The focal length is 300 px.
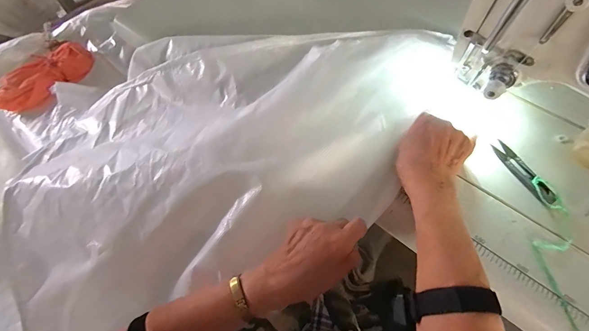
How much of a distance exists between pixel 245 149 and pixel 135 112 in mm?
264

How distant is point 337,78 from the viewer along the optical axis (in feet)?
1.32

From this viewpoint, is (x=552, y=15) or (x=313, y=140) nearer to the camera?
(x=552, y=15)

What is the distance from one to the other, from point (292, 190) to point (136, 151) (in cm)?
23.0

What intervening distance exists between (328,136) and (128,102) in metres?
0.37

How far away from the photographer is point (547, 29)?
259 mm

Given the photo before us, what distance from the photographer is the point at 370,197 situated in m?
0.37

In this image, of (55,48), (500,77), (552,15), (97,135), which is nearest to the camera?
(552,15)

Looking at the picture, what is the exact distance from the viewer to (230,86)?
17.71 inches

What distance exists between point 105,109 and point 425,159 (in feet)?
1.73

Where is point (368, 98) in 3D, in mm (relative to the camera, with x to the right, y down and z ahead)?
(96, -87, 388)

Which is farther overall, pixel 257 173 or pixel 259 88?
pixel 259 88

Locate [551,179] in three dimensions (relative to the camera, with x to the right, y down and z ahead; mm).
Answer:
(322, 18, 376)

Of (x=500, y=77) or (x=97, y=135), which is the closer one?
(x=500, y=77)

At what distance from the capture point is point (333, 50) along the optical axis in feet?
1.43

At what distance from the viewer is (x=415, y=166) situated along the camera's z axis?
1.117 feet

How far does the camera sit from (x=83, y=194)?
0.41m

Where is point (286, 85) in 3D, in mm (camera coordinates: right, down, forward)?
(-12, -109, 408)

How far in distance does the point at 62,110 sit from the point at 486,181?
0.79m

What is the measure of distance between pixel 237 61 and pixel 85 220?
311mm

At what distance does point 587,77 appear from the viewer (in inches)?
10.20

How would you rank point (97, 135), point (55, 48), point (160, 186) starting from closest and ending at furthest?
point (160, 186)
point (97, 135)
point (55, 48)

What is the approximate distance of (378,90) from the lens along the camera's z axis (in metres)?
0.39
